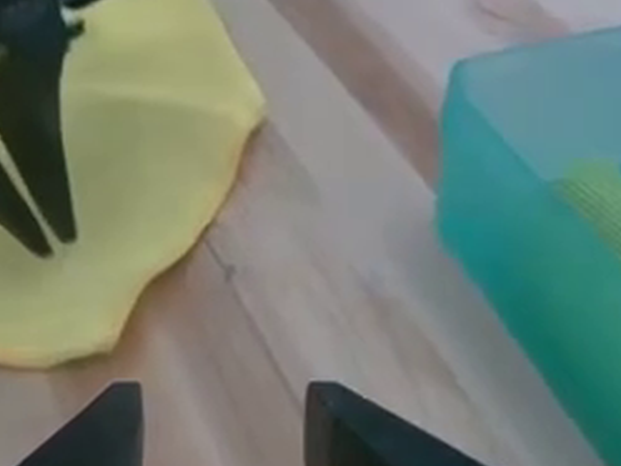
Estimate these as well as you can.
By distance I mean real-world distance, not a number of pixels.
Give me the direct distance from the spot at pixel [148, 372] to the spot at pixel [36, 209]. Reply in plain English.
Approximately 8.2cm.
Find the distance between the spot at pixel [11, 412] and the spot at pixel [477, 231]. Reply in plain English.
I get 18.0cm.
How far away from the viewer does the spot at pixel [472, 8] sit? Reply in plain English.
About 46.7cm.
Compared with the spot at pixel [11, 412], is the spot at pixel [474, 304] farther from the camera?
Yep
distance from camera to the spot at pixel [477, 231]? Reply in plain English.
The depth is 31.7cm.
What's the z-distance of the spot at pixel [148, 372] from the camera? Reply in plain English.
28.0cm.
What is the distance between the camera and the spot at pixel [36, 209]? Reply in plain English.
I'd estimate 30.7cm.
